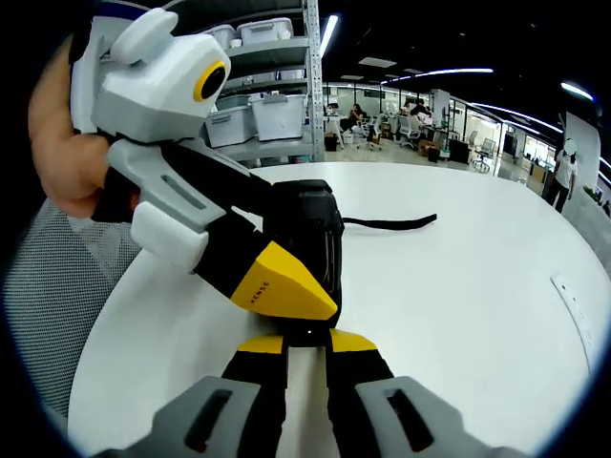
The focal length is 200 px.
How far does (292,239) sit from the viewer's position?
103 mm

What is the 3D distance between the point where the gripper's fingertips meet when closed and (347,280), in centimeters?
5.8

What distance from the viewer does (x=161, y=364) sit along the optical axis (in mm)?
98

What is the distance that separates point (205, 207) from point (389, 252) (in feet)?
0.580

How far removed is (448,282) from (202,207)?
20.1 cm

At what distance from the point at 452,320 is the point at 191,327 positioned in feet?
0.694

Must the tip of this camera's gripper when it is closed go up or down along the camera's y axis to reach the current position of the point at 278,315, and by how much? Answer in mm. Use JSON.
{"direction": "up", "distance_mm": 26}

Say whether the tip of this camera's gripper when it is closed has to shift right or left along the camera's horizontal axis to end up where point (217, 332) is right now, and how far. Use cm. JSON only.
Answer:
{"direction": "left", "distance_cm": 7.4}

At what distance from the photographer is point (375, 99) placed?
15.522ft

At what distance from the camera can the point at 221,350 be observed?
0.385 feet

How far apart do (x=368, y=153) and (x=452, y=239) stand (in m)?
3.995

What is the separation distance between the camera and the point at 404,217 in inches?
9.95

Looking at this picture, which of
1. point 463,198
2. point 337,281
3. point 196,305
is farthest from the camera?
point 463,198

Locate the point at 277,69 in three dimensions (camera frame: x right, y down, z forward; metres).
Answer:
(-0.220, -1.139, 1.018)

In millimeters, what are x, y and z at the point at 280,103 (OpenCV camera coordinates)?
(-154, -697, 892)

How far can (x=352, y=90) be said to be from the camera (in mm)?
4701

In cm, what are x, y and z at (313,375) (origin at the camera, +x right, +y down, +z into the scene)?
(0.3, 8.7, 10.4)

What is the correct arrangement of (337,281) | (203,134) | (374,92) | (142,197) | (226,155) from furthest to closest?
(374,92) → (203,134) → (226,155) → (337,281) → (142,197)

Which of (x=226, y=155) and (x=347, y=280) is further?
(x=226, y=155)

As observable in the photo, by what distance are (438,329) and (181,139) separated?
0.756 feet

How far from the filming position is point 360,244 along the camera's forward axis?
8.27 inches

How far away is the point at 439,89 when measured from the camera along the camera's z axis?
3815mm

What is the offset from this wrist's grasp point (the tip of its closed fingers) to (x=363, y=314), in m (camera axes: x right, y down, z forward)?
(0.036, -0.002, 0.015)

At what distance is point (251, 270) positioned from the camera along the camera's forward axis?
7.6 cm

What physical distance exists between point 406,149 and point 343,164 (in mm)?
4707

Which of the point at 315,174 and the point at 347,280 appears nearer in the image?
the point at 347,280

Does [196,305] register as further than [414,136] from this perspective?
No
